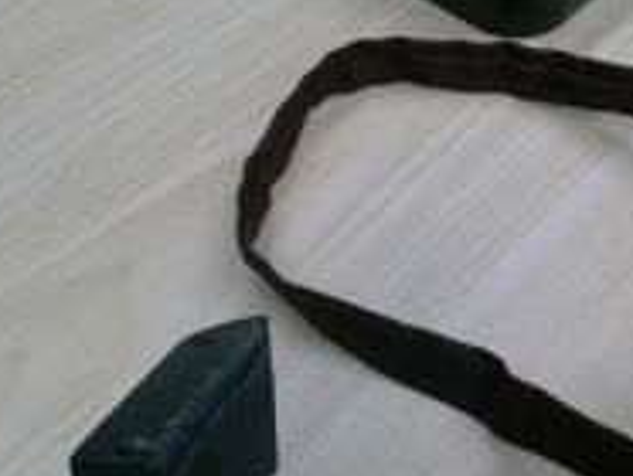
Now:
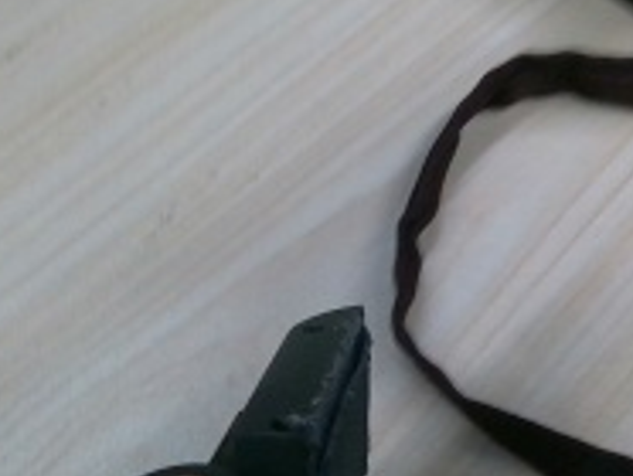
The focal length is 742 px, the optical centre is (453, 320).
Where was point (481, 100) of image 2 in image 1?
[325, 77]
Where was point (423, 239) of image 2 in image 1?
[277, 187]
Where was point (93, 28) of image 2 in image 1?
[18, 45]
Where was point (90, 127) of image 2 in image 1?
[6, 115]
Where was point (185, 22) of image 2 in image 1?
[95, 39]
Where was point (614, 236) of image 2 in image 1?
[440, 181]
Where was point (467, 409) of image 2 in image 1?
[301, 309]
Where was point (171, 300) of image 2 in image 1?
[58, 239]
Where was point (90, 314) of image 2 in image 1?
out of view
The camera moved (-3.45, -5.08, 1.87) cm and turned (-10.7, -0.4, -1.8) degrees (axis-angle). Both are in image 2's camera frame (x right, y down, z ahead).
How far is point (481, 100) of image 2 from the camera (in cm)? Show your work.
Match in image 1: (325, 77)
Lens distortion: small
Corrected for the turn = (325, 77) rotated by (10.7, 0.4, 1.8) degrees = (330, -92)
Parallax in y = -92 - 100 = -192 px
Pixels from centre = -92 - 320 = -412 px
Depth = (focal length · move down - pixels from centre · move ahead) / parallax = (742 · (-5.08) - (-412) · 1.87) / (-192) = (-3769.36 - (-770.44)) / (-192) = -2998.92 / (-192) = 15.6 cm
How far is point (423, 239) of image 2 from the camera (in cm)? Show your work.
Match in image 1: (277, 187)
Lens distortion: small
Corrected for the turn = (277, 187) rotated by (10.7, 0.4, 1.8) degrees = (280, 32)
Parallax in y = 32 - 239 = -207 px
Pixels from centre = 32 - 320 = -288 px
Depth = (focal length · move down - pixels from centre · move ahead) / parallax = (742 · (-5.08) - (-288) · 1.87) / (-207) = (-3769.36 - (-538.56)) / (-207) = -3230.8 / (-207) = 15.6 cm
